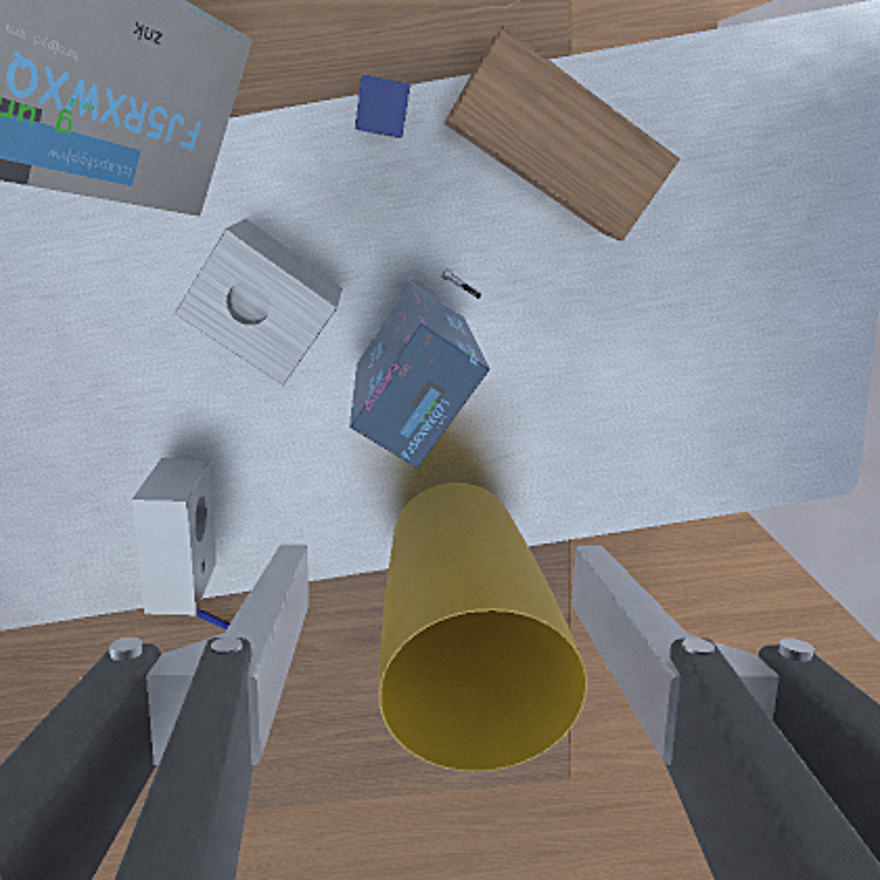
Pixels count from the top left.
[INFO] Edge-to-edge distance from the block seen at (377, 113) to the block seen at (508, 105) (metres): 0.020 m
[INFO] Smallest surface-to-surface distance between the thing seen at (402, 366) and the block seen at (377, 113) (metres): 0.073 m
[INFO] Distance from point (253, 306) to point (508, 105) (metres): 0.157 m
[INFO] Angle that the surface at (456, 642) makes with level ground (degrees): 86°
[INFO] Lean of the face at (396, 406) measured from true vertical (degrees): 90°
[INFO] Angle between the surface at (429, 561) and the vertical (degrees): 3°
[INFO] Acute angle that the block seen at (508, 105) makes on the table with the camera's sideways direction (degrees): 32°
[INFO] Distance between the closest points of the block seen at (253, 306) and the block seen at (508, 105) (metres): 0.101 m
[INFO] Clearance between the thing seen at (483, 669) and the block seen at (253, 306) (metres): 0.112 m
